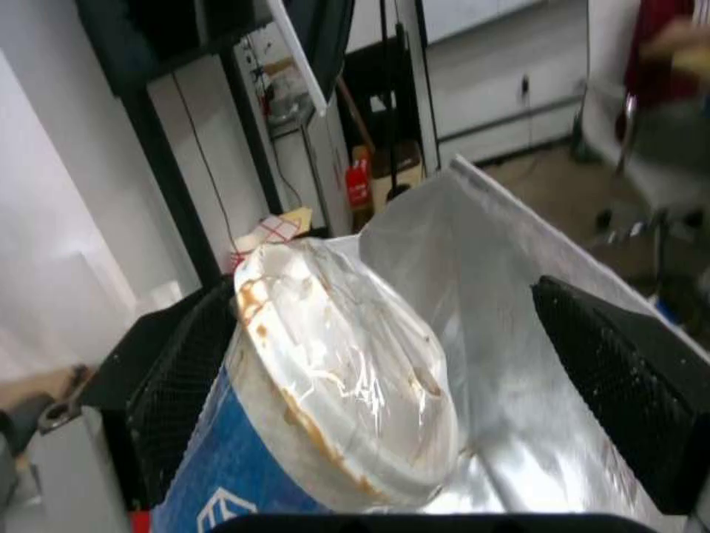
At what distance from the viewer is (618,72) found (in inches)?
55.56

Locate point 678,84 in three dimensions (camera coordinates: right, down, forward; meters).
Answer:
(1.105, -0.469, 1.222)

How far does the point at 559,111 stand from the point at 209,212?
233.9 centimetres

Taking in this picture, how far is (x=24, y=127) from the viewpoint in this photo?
62.8 cm

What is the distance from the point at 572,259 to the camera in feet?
0.80

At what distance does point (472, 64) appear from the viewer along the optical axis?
231.9cm

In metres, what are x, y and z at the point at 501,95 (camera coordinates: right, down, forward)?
(0.969, -0.860, 2.379)

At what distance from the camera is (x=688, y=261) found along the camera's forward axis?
1471 millimetres

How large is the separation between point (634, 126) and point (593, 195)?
33.76 inches

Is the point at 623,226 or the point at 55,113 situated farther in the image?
the point at 623,226

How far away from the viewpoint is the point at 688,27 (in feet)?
3.73

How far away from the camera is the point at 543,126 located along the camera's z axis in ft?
7.96

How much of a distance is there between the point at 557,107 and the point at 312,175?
1730 mm

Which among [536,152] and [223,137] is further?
[536,152]

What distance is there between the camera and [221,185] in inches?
42.17

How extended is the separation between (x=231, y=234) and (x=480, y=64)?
192.5 cm

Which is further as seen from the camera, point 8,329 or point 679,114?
point 679,114
